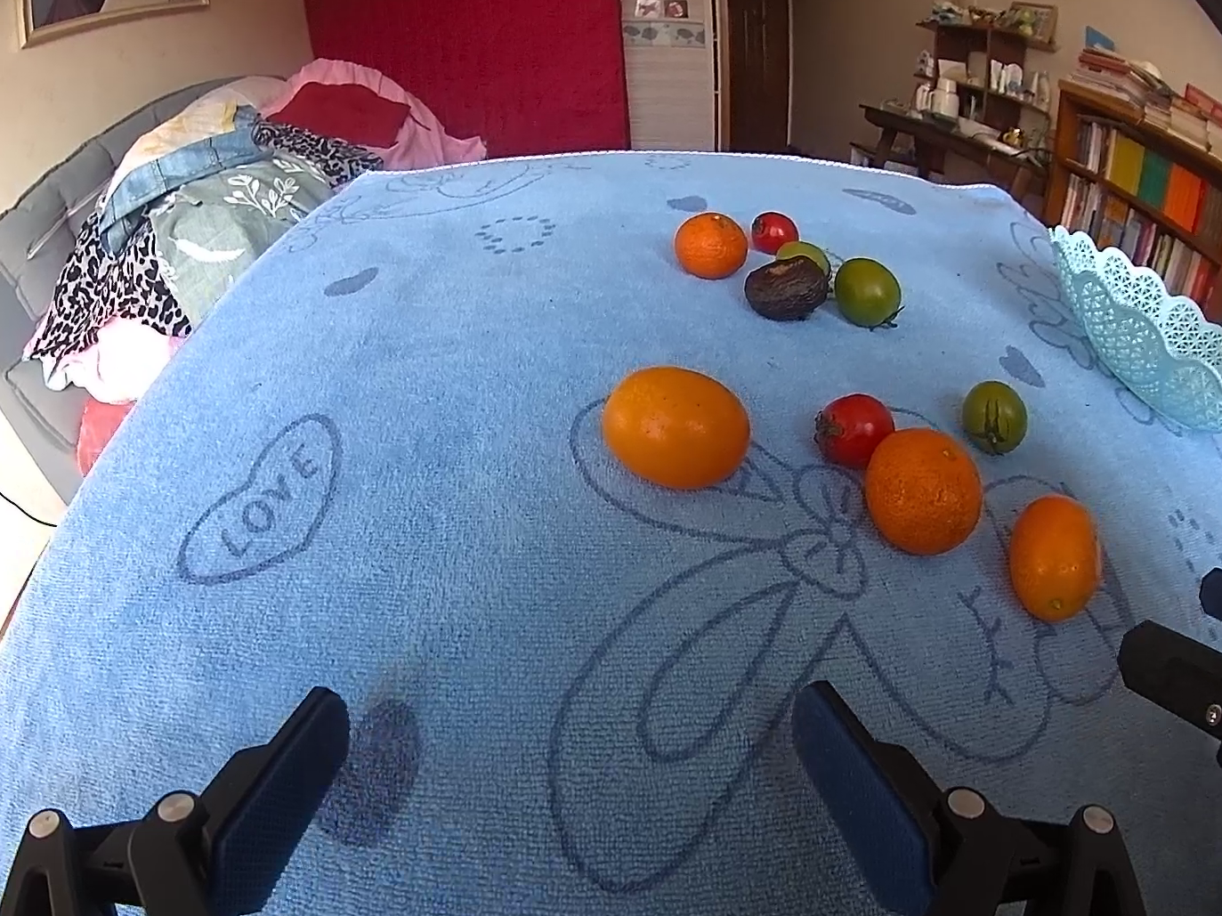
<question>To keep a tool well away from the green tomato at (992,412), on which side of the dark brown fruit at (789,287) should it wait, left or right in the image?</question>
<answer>left</answer>
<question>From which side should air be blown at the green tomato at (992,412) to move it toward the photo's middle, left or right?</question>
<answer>right</answer>
